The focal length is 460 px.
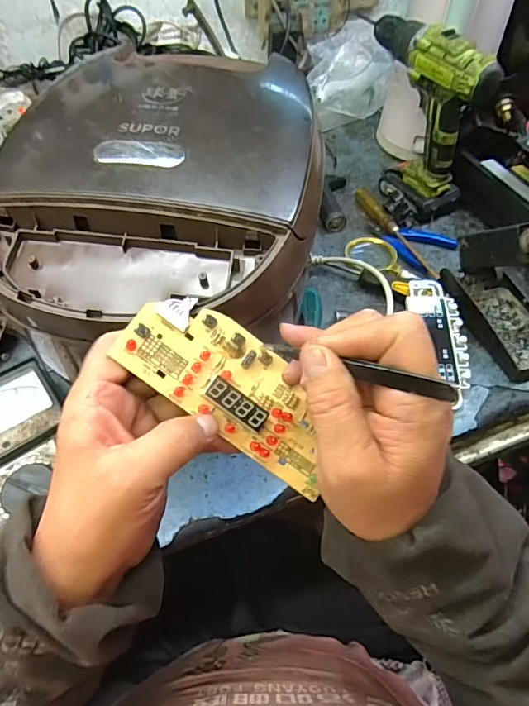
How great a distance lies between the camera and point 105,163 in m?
0.33

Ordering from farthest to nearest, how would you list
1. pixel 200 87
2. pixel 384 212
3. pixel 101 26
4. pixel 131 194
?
pixel 101 26
pixel 384 212
pixel 200 87
pixel 131 194

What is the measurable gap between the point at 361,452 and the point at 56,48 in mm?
894

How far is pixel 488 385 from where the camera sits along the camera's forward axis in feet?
1.70

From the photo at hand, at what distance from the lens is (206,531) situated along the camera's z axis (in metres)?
0.43

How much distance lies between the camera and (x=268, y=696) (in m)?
0.30

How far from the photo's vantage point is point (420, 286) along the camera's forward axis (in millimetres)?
550

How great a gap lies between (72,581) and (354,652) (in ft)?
0.94

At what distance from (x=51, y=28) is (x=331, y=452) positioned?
88.4 centimetres

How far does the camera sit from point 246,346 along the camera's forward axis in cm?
29.4

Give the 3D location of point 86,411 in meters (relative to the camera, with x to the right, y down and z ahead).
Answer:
(-0.094, 0.031, 0.246)

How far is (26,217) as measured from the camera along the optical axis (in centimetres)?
33.1

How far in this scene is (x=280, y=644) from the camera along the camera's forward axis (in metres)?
0.40

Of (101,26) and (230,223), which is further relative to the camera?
(101,26)

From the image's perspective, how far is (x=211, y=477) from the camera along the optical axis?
451mm

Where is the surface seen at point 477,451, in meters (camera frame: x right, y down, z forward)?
(0.233, 0.108, 0.508)

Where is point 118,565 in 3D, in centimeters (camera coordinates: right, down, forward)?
(-7.7, 11.2, 24.5)

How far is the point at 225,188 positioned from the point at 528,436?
17.09 inches

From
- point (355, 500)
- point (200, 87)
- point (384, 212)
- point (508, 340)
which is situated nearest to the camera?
point (355, 500)

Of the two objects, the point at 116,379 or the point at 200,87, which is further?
the point at 200,87

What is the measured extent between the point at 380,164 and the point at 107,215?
0.60m

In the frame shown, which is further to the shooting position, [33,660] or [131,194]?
[131,194]

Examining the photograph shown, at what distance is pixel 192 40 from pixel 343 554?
850mm
